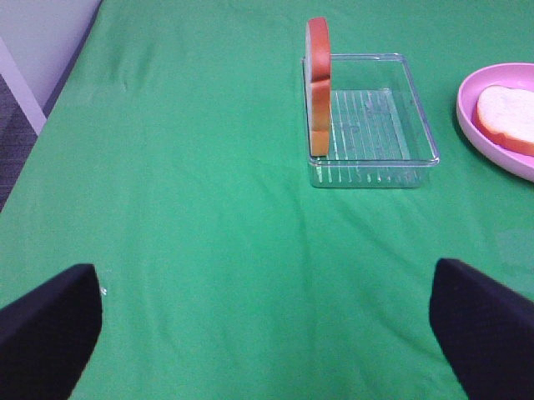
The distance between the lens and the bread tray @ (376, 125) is 525 millimeters.
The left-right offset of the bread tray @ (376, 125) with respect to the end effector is 148 millimeters right.
